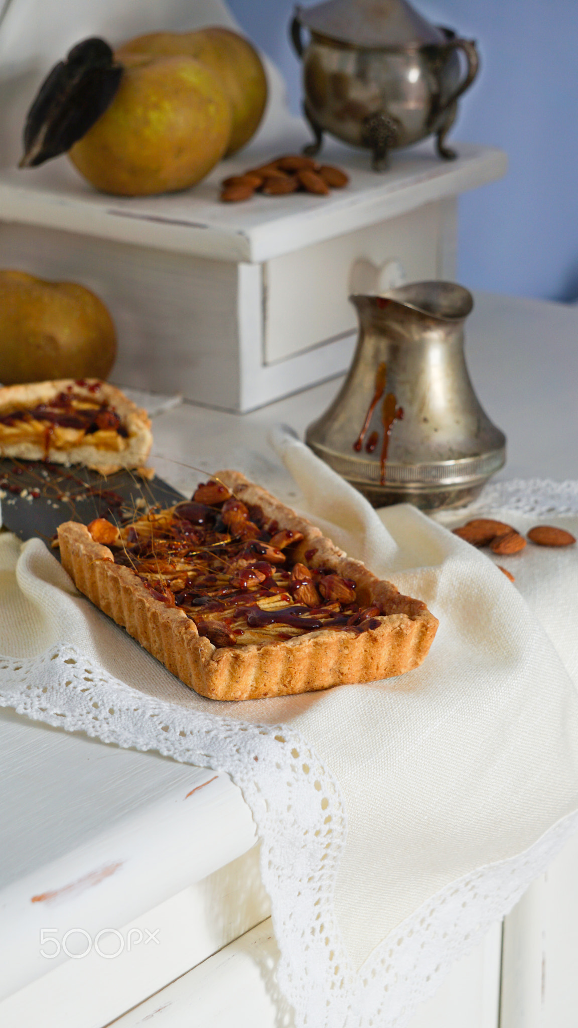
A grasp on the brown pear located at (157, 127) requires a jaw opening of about 0.09 m.
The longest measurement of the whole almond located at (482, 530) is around 0.03 m.
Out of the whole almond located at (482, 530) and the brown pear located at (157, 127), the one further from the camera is the brown pear.
